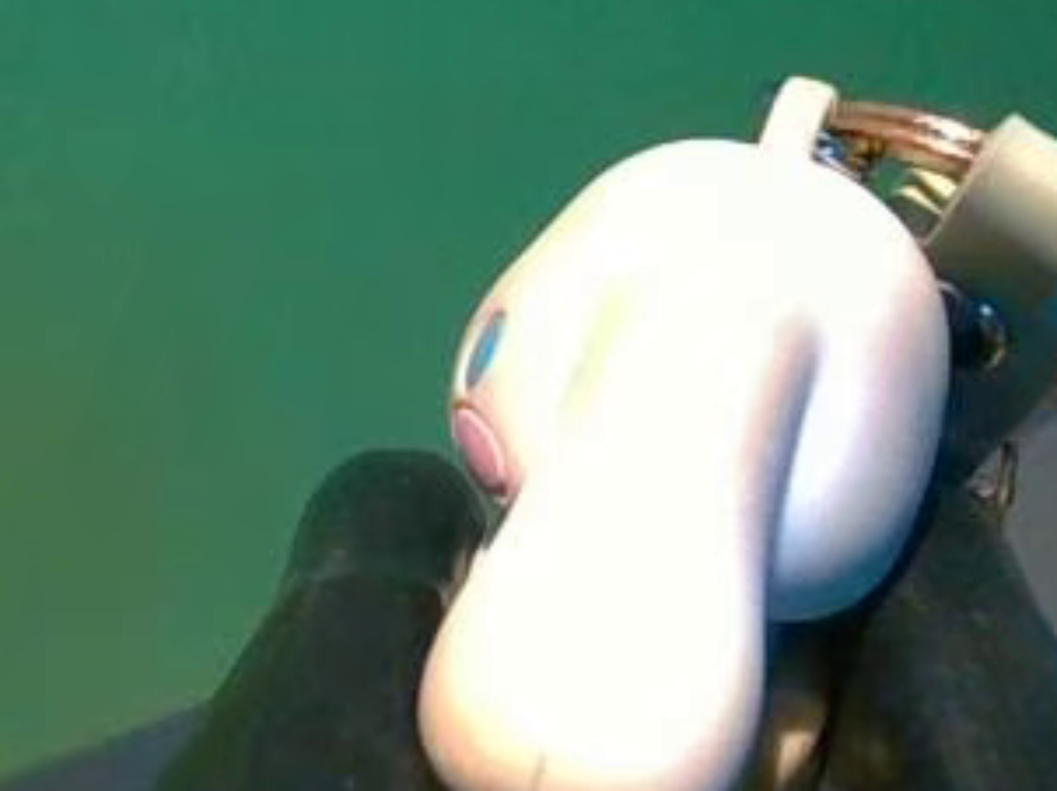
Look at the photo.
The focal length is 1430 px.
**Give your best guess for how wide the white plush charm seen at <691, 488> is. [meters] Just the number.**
0.03

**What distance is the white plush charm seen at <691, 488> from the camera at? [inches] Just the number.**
3

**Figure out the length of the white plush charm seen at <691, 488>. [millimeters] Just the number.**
38

